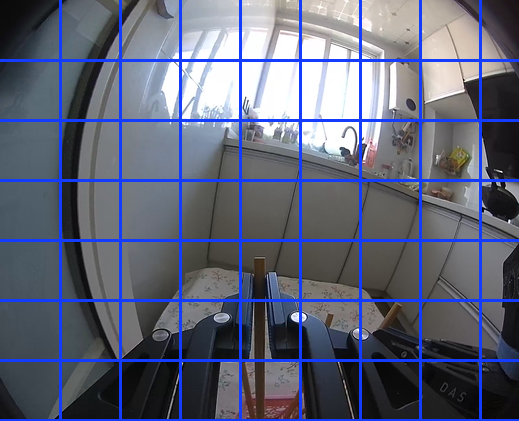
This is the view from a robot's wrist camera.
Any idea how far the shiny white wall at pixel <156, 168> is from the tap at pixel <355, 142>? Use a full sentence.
The tap at pixel <355, 142> lies at a distance from the shiny white wall at pixel <156, 168> of about 1.352 metres.

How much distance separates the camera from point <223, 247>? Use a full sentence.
Point <223, 247> lies at roughly 1.119 metres from the camera.

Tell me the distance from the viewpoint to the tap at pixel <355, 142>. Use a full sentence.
The distance between the camera and the tap at pixel <355, 142> comes out to 1.256 metres.

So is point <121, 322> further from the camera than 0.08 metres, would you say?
Yes

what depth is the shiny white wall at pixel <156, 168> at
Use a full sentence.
The range from the camera to the shiny white wall at pixel <156, 168> is 0.429 metres.

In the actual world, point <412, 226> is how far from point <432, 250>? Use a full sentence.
Point <412, 226> and point <432, 250> sit about 0.251 metres from each other.

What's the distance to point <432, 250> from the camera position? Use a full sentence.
From the lens, point <432, 250> is about 0.780 metres away.

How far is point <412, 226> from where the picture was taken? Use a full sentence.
In this image, the depth of point <412, 226> is roughly 0.993 metres.

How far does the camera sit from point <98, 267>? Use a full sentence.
The range from the camera to point <98, 267> is 0.148 metres.

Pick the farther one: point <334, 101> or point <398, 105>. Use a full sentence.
In this photo, of point <334, 101> and point <398, 105>, the more distant one is point <334, 101>.

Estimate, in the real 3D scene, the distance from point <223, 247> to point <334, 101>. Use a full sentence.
Between point <223, 247> and point <334, 101>, the distance is 1.539 metres.

